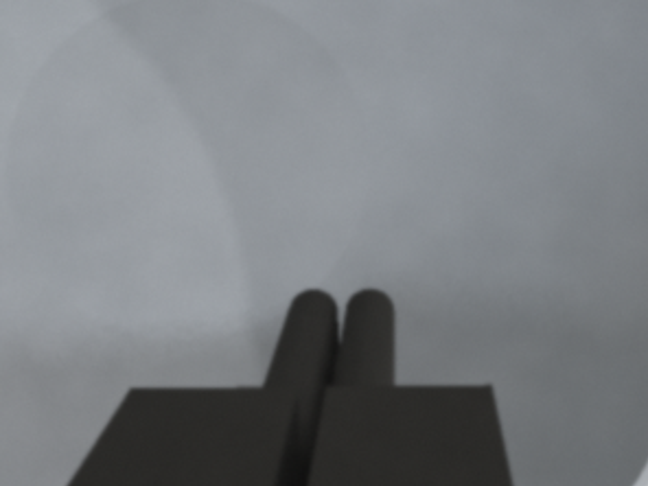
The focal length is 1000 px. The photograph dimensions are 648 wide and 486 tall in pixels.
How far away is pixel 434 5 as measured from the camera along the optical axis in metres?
0.22

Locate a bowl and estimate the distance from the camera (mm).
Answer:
[184,93], 220 mm

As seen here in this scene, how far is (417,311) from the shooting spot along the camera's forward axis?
9.38 inches

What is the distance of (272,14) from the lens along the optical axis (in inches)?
8.68

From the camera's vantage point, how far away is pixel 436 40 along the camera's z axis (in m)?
0.22

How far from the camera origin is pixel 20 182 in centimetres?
21.7

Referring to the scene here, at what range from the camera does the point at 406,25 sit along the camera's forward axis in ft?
0.73

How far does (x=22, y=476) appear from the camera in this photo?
21.7 centimetres
